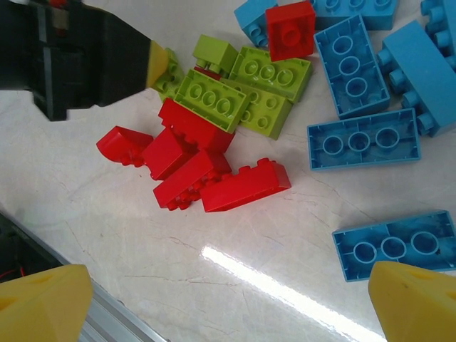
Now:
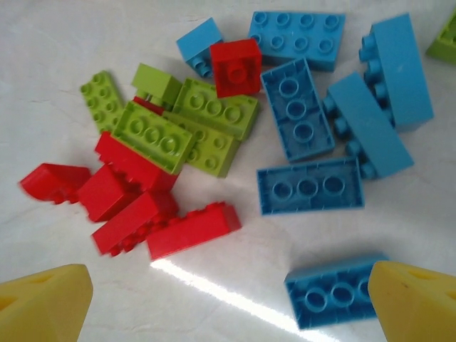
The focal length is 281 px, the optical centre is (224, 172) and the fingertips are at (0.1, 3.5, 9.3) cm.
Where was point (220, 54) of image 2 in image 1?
[274, 16]
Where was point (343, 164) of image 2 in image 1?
[398, 116]
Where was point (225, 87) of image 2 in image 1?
[278, 50]
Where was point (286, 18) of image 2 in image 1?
out of view
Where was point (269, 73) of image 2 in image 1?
[323, 33]
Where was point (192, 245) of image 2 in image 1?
[242, 200]
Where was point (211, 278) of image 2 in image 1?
[260, 236]
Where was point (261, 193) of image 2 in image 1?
[311, 149]
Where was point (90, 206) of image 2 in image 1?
[152, 166]
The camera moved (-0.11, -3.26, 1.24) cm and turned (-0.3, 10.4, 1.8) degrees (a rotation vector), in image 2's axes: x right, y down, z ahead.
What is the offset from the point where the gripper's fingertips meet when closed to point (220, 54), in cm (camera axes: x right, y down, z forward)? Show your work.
Match in image 1: (274, 16)
Lens distortion: small
With the camera's turn undone = (274, 16) rotated by (0.3, -10.4, -1.8) degrees = (218, 16)
Parallax in y = 16 − 54 = -38 px
Pixels from centre = 16 − 172 = -156 px
Depth = (focal length × move down − pixels from centre × move ahead) / parallax = (281 × (-3.26) − (-156) × 1.24) / (-38) = (-916.06 − (-193.44)) / (-38) = -722.62 / (-38) = 19.0 cm
Right of the camera = (x − centre x) × depth / focal length = (220 − 224) × 19.0 / 281 = -0.3 cm
Down from the camera = (y − centre y) × depth / focal length = (54 − 172) × 19.0 / 281 = -8.0 cm
From the fingertips = (right, down, depth) − fingertips = (-0.3, -8.0, 19.0) − (0.1, 3.5, 9.3) = (-0.4, -11.5, 9.7) cm
Is that point where the fingertips would close? no
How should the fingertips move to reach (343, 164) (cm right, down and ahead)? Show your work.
Match in image 1: (398, 116)
Lens distortion: small
With the camera's turn undone = (398, 116) rotated by (0.3, -10.4, -1.8) degrees = (332, 115)
Parallax in y = 115 − 164 = -49 px
Pixels from centre = 115 − 172 = -57 px
Depth = (focal length × move down − pixels from centre × move ahead) / parallax = (281 × (-3.26) − (-57) × 1.24) / (-49) = (-916.06 − (-70.68)) / (-49) = -845.38 / (-49) = 17.3 cm
Right of the camera = (x − centre x) × depth / focal length = (343 − 224) × 17.3 / 281 = 7.3 cm
Down from the camera = (y − centre y) × depth / focal length = (164 − 172) × 17.3 / 281 = -0.5 cm
From the fingertips = (right, down, depth) − fingertips = (7.3, -0.5, 17.3) − (0.1, 3.5, 9.3) = (7.2, -4.0, 8.0) cm
Is that point where the fingertips would close? no
